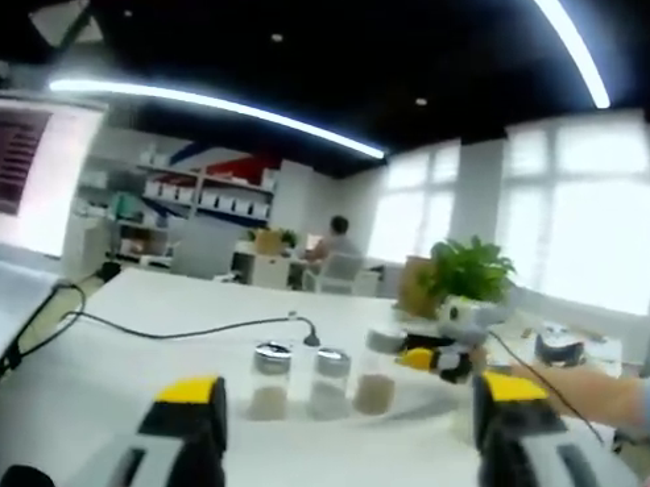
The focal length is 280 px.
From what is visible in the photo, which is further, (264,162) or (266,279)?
(264,162)

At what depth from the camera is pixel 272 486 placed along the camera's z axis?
17.4cm

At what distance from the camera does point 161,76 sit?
107.55 inches

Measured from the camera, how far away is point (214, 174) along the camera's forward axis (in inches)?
188.23

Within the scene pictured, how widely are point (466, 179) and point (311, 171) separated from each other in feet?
10.939

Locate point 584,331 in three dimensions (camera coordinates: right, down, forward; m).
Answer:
(1.568, 0.516, 1.047)

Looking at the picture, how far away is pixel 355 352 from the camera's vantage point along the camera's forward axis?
1.932 feet

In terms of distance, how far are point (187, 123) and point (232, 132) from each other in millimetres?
947

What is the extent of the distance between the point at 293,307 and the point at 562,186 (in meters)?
2.522

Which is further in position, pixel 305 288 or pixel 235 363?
pixel 305 288

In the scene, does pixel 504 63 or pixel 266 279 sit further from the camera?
pixel 266 279

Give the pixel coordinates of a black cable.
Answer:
[170, 336]

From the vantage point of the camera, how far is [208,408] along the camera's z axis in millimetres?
78

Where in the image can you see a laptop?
(1, 209)

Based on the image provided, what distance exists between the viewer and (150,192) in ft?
14.054

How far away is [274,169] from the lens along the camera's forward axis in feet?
17.210

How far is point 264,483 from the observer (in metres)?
0.175

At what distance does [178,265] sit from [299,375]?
1.633 metres

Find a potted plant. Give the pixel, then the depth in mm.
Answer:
(470, 275), 901 mm

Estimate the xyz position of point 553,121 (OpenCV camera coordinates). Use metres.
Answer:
(2.231, -1.289, 1.852)
